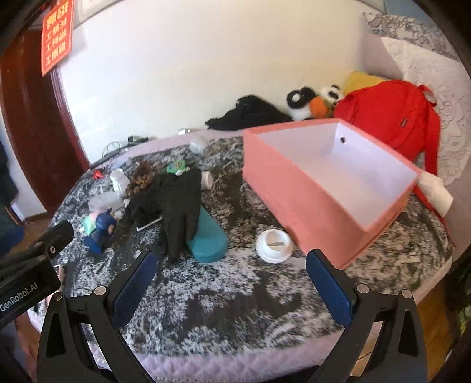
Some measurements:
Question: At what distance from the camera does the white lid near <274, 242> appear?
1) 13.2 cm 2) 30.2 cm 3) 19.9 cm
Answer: 2

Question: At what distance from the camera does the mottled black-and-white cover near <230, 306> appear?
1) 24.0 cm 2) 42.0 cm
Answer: 1

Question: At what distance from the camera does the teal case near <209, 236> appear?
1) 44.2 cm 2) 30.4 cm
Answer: 2

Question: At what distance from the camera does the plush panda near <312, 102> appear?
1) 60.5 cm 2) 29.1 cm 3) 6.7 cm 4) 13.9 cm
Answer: 1

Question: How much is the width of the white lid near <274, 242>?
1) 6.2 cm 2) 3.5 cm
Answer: 1

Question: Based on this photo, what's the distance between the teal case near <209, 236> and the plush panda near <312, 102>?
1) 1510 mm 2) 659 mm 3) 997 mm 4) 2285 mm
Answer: 2

